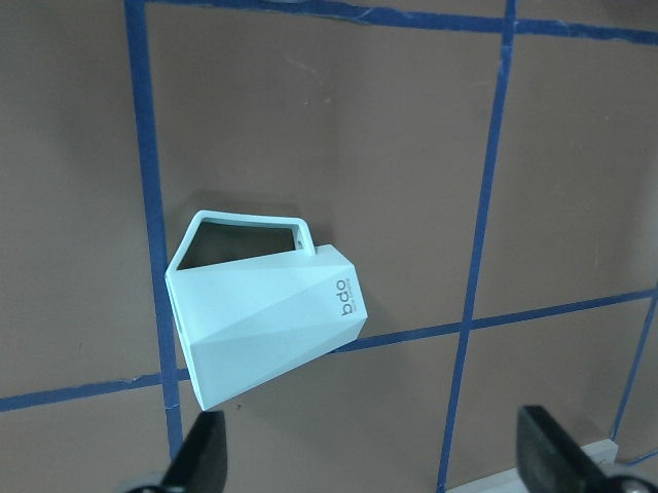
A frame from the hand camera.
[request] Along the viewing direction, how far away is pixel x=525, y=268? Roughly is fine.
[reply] 42 centimetres.
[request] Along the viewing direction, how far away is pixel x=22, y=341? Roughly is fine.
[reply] 28 centimetres.
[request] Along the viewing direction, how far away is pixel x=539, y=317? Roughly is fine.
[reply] 44 centimetres.
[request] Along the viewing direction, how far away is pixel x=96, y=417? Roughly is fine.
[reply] 32 centimetres.
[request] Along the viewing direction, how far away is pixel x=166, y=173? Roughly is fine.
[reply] 28 centimetres.
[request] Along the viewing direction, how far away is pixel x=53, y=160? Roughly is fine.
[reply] 26 centimetres.
